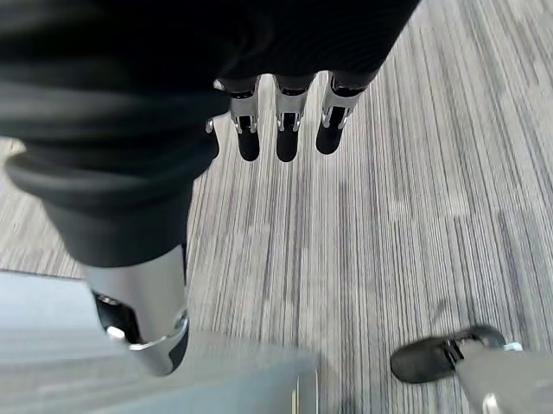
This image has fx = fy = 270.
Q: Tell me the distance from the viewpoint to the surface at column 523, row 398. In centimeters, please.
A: I'd estimate 21.7 cm.
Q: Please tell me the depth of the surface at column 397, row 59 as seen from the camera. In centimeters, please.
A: Approximately 66.2 cm.
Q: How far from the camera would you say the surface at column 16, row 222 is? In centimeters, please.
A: Depth: 94.9 cm.
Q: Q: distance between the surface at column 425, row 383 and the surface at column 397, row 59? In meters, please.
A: Estimated: 0.701 m.
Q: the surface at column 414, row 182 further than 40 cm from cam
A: yes
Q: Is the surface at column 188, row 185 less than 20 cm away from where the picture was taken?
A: yes
